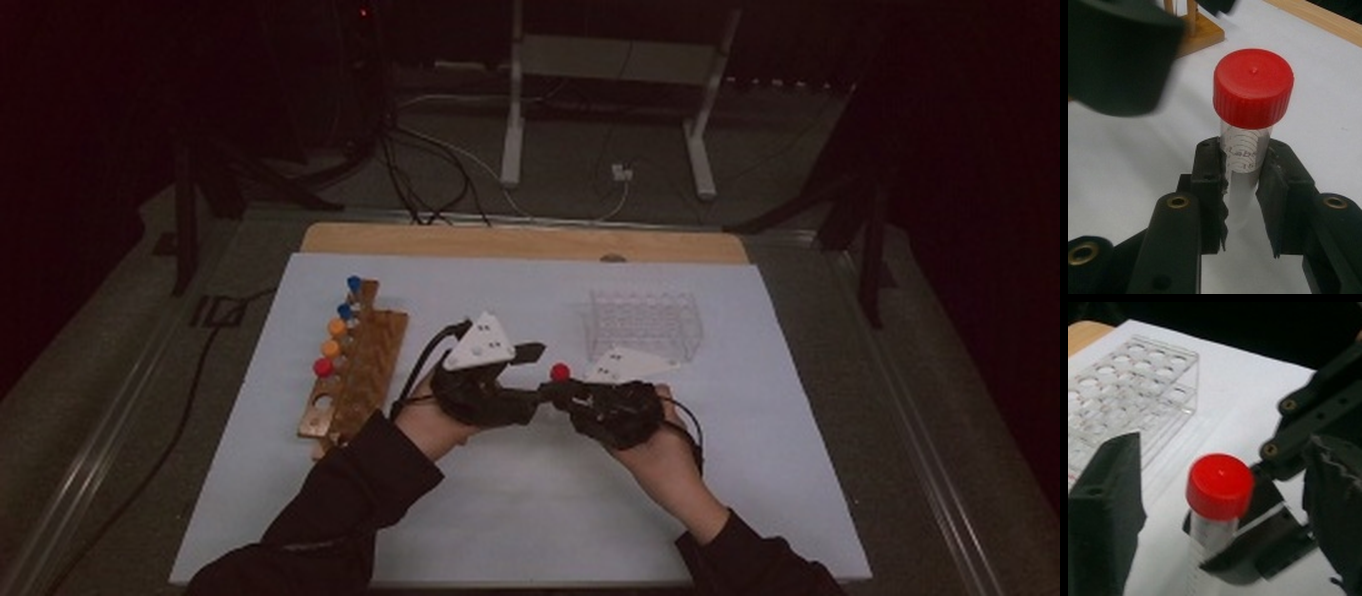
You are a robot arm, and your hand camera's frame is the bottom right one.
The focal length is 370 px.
Is the red cap at (1219, 484) in excess of 20 cm from the lens?

no

From where this photo was taken, how far away is point (1303, 462)?

approx. 16.1 cm

Which is farther from the spot the photo was taken from, point (1136, 374) or point (1219, 501)?

point (1136, 374)

the depth at point (1126, 510)?

approx. 8.8 cm

camera to point (1315, 564) distance pls

approx. 28.1 cm

In this picture, how far from the camera is point (1342, 435)?

approx. 16.0 cm

